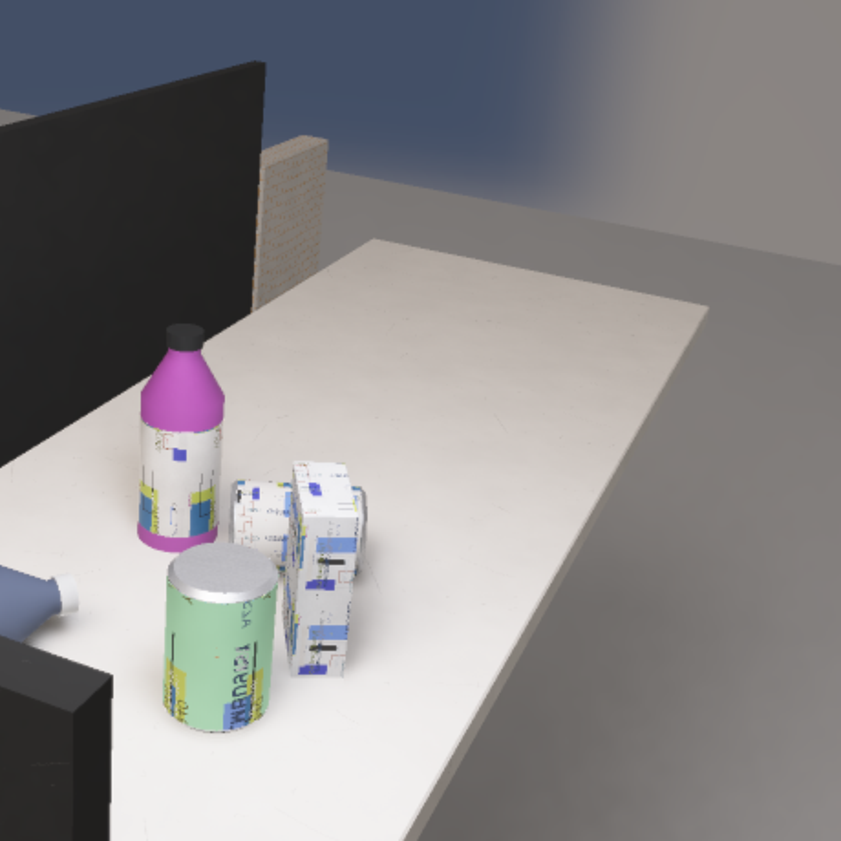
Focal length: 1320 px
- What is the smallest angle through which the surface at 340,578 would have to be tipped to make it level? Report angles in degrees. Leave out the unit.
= 90
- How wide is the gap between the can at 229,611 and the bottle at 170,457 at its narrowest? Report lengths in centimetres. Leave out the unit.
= 16.9
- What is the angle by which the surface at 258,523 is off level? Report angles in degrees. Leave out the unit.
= 58
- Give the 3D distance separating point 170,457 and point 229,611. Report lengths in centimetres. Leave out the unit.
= 24.6
